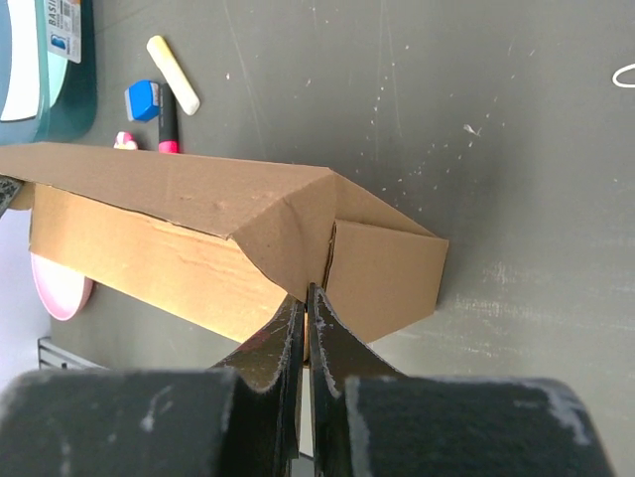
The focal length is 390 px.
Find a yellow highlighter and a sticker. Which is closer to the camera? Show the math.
Yellow highlighter: at (157, 47), depth: about 47.1 cm
Sticker: at (58, 32), depth: about 52.7 cm
Compare the depths: 47.1 < 52.7
Closer to the camera: yellow highlighter
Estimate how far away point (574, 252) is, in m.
0.26
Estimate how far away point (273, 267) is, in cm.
12.5
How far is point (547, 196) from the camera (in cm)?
26.3
